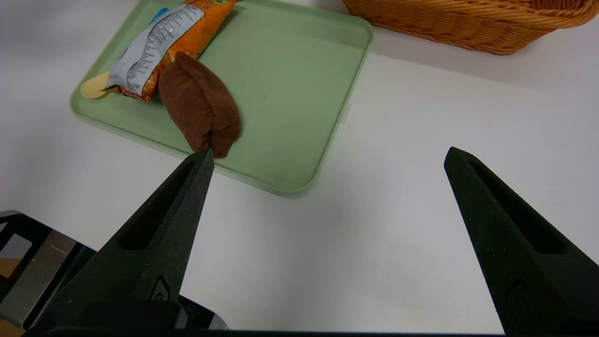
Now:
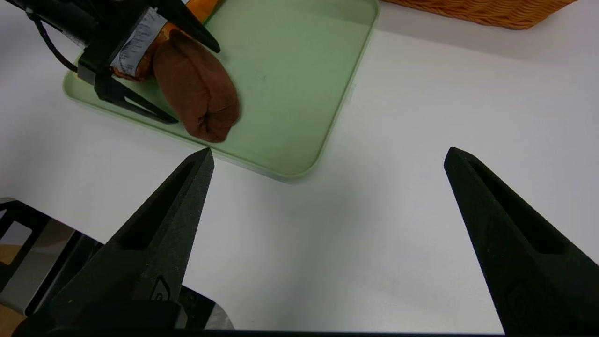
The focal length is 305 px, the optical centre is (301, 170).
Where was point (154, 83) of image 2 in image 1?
[159, 101]
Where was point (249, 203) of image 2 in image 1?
[248, 216]
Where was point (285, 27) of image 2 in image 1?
[284, 50]
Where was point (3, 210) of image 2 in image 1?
[4, 223]
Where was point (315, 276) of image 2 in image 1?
[312, 288]
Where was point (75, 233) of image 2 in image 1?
[76, 244]
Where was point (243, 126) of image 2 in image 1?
[244, 143]
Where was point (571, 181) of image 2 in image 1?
[554, 197]
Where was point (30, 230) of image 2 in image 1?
[30, 243]
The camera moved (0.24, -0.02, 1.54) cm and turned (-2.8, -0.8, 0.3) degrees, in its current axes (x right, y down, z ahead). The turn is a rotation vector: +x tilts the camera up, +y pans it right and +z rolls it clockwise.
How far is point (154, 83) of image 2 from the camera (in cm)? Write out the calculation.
In image 1: (159, 101)
Lens distortion: small
Without the rotation = (159, 101) rotated by (2.8, 0.8, -0.3) degrees = (162, 86)
Disparity in x = 162 - 154 = 8 px, too small to triangulate
Estimated depth ≈ 40.0 cm
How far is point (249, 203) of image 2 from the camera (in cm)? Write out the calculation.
In image 1: (248, 216)
Lens distortion: small
Without the rotation = (248, 216) rotated by (2.8, 0.8, -0.3) degrees = (253, 201)
Disparity in x = 253 - 249 = 4 px, too small to triangulate
Estimated depth ≈ 33.5 cm
